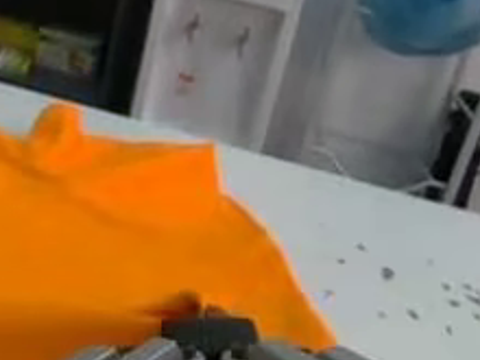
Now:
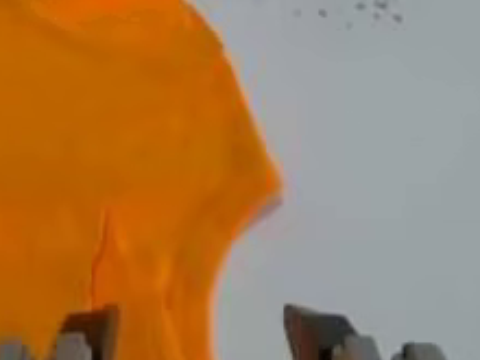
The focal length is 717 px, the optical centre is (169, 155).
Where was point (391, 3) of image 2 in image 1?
out of view
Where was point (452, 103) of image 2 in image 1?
out of view
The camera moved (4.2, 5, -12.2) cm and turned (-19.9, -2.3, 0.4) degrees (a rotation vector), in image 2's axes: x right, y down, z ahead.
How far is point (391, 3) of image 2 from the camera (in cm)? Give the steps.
Match in image 1: out of view, so can't triangulate
Depth by eye ≈ 56.2 cm
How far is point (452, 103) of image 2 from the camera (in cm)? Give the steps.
Match in image 1: out of view, so can't triangulate
Depth by eye ≈ 47.2 cm
